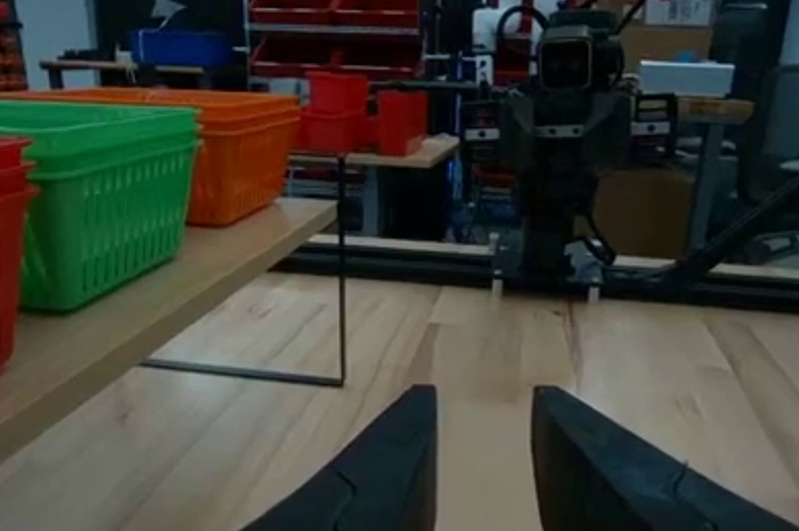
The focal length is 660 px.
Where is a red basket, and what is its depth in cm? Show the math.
Pixel: (377, 3)
Opposite edges: (336, 4), (419, 4)
Span in the image = 419 - 336 = 83 px
Real span ≈ 47.4 cm
Distance = focal length × real span / span in the image = 660 × 47.4 / 83 = 376.9 cm
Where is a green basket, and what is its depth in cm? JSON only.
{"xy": [109, 154], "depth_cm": 25.6}
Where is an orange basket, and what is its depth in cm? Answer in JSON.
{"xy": [246, 119], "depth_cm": 38.5}
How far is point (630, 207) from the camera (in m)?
2.646
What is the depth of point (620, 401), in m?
0.540
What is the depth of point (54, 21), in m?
4.704
